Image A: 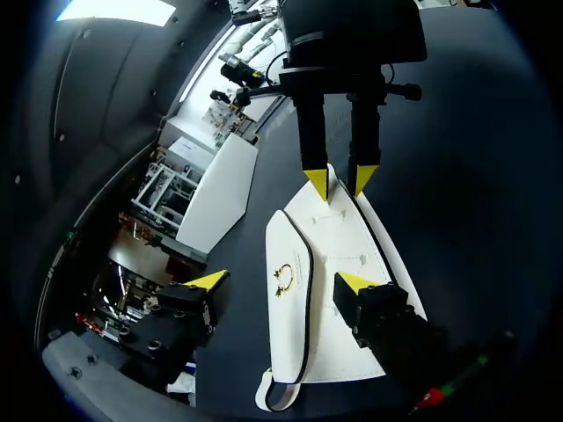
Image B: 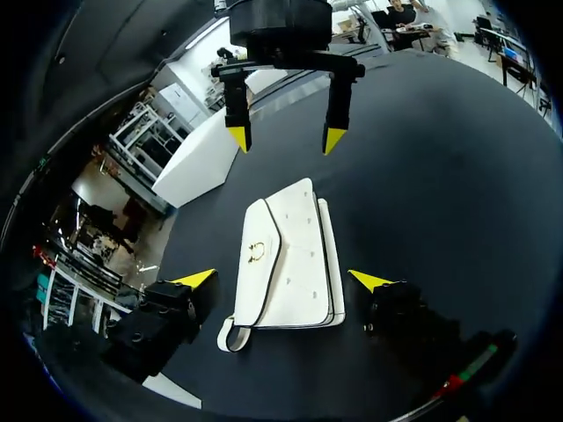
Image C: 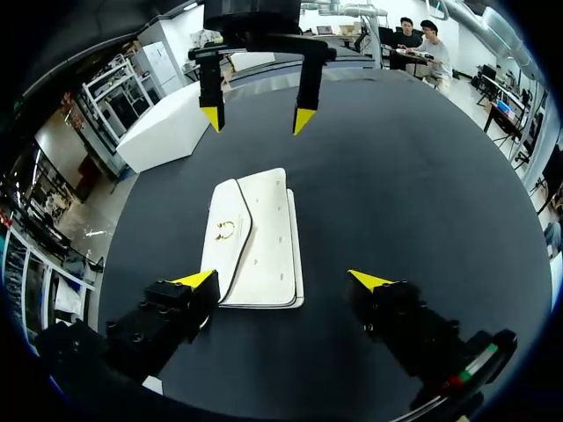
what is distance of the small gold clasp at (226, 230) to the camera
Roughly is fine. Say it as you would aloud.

Twenty-five centimetres

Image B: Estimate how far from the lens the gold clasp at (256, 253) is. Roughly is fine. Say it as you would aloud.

Twenty-five centimetres

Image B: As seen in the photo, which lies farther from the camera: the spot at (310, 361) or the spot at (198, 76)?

The spot at (198, 76)

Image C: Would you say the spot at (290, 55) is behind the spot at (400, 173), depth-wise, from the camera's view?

Yes

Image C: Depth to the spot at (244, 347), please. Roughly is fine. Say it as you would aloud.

Twenty centimetres

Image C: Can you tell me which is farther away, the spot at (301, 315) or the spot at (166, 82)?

The spot at (166, 82)

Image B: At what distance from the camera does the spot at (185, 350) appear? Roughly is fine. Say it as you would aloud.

Twenty-seven centimetres

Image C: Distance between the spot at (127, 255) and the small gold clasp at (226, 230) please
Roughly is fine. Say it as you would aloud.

Thirty-four centimetres

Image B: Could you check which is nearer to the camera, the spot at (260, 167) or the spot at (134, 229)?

The spot at (260, 167)

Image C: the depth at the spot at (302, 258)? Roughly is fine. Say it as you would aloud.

Twenty-seven centimetres

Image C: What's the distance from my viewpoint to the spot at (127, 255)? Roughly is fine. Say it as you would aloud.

Thirty-four centimetres

